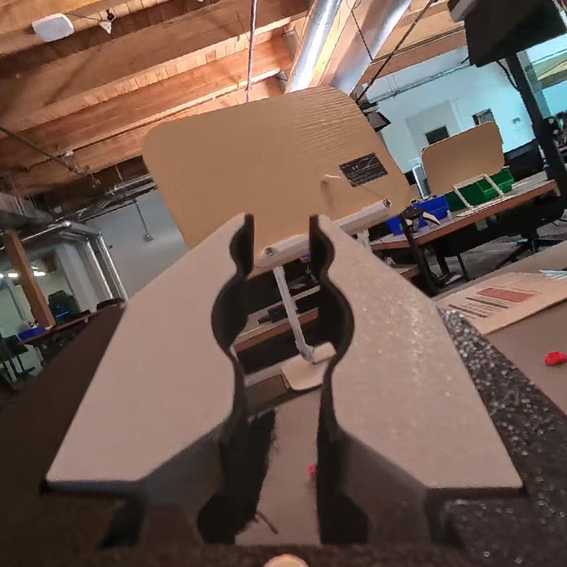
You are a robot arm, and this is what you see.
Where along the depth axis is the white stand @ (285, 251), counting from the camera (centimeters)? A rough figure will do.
I'd say 55 centimeters.
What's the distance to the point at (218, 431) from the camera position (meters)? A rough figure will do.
I'd estimate 0.07 meters.
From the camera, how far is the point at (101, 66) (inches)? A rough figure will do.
The camera is 175 inches from the point at (101, 66).
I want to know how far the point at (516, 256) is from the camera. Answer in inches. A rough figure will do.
The point at (516, 256) sits about 159 inches away.
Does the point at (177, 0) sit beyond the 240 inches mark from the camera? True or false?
false
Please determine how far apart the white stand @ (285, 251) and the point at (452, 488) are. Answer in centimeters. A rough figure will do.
49 centimeters or so.
